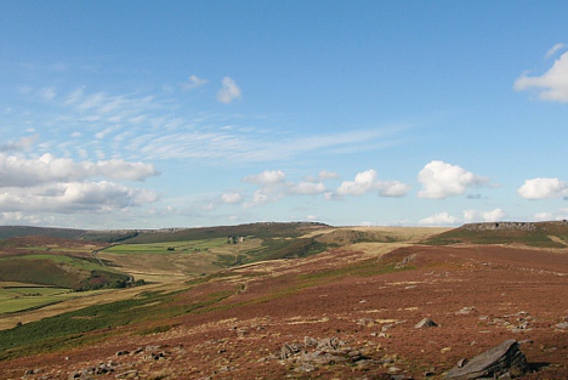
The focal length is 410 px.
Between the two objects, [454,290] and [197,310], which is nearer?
[454,290]

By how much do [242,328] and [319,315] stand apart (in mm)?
9202

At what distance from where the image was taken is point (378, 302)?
50.1m

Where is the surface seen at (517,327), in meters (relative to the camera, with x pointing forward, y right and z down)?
(32.46, 18.43, 10.89)

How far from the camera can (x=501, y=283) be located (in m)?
55.1

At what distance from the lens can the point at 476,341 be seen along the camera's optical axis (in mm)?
29166

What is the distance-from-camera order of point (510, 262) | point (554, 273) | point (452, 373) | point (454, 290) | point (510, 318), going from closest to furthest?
point (452, 373) → point (510, 318) → point (454, 290) → point (554, 273) → point (510, 262)

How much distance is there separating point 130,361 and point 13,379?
9414mm

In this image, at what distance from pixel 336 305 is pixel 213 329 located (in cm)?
1575

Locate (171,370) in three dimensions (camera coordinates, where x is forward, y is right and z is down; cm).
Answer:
(3060, -847, 1369)

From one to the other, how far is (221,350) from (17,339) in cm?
5689

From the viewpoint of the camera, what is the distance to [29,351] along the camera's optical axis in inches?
2084

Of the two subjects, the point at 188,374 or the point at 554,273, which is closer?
the point at 188,374

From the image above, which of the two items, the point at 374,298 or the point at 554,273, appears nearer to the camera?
the point at 374,298

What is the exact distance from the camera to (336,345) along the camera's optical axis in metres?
32.0

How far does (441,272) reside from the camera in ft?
225

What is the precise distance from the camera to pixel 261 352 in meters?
33.0

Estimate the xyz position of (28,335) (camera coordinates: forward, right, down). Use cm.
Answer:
(7343, -4651, 2665)

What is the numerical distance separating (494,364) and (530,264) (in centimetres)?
6385

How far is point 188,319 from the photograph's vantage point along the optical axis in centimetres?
5848

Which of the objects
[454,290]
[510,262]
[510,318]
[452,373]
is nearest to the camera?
[452,373]

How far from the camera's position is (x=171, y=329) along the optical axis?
171 feet

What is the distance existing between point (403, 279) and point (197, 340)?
37957 millimetres
